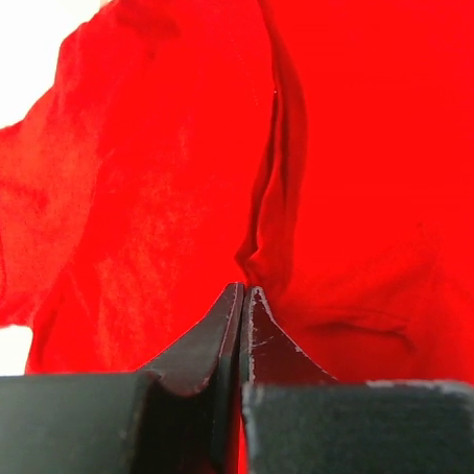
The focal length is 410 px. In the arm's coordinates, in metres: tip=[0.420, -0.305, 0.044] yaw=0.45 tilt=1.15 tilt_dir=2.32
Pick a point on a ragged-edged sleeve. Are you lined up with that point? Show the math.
Ragged-edged sleeve: at (21, 213)
Where the gripper would land if lowered vertically: (282, 296)
Error right in the image ≈ -0.214 m
Error up in the image ≈ 0.065 m
Image right, in the arm's axes = (cos(yaw), sin(yaw)) = (cos(0.45), sin(0.45)) = (0.900, 0.435)
Image up, in the arm's axes = (-sin(yaw), cos(yaw)) = (-0.435, 0.900)
Move = error right · image right + error up · image up = -0.214 · (0.900, 0.435) + 0.065 · (-0.435, 0.900) = (-0.221, -0.035) m
Target = tip + move = (0.420, -0.305) + (-0.221, -0.035) = (0.199, -0.340) m
Distance to move = √((-0.221)² + (-0.035)²) = 0.224 m
Lined up (within 0.02 m)? 0.224 ≥ 0.02, so no
